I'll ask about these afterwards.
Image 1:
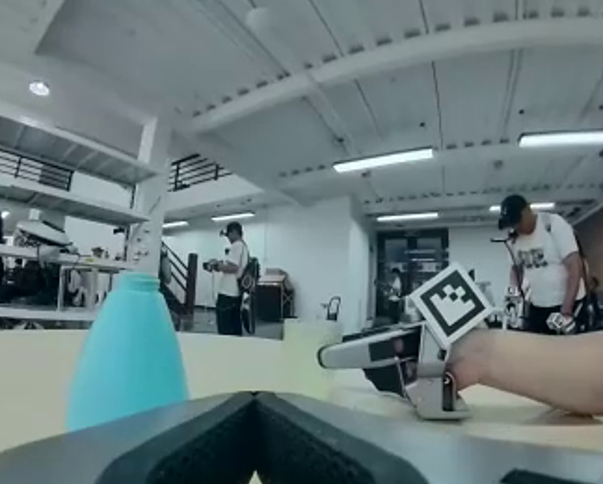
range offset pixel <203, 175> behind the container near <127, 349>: 5.24 m
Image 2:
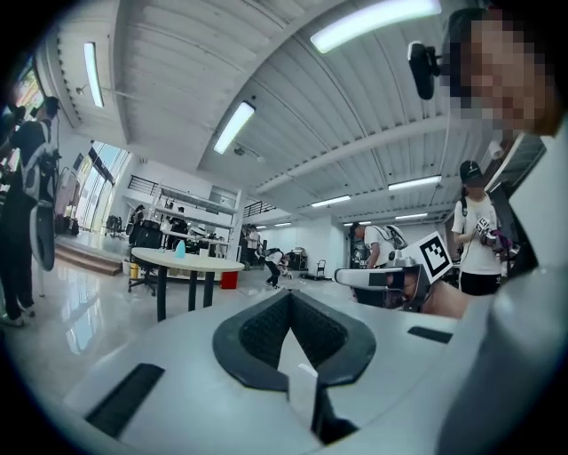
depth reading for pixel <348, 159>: 2.45 m
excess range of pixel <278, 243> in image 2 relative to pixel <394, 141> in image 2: 4.59 m
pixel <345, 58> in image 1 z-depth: 2.25 m
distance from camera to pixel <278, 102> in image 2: 1.50 m
